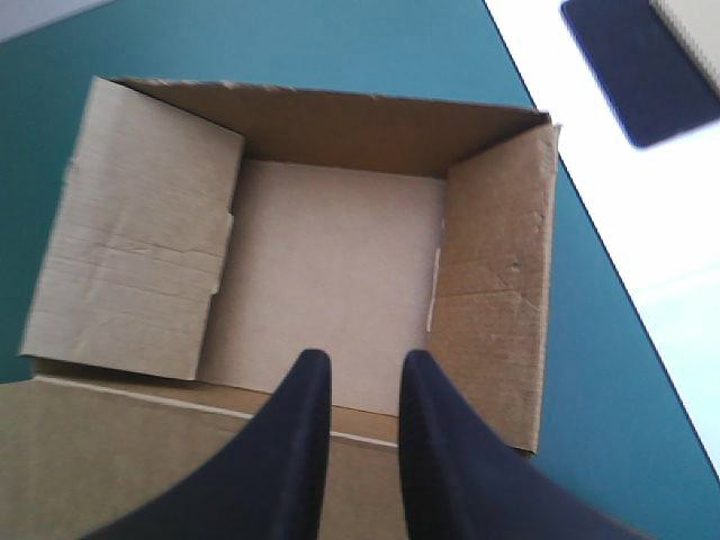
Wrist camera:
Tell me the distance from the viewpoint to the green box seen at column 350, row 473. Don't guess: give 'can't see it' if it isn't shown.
can't see it
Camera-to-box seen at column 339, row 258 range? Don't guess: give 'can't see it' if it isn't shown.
Roughly 0.410 m.
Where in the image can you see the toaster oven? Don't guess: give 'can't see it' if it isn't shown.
can't see it
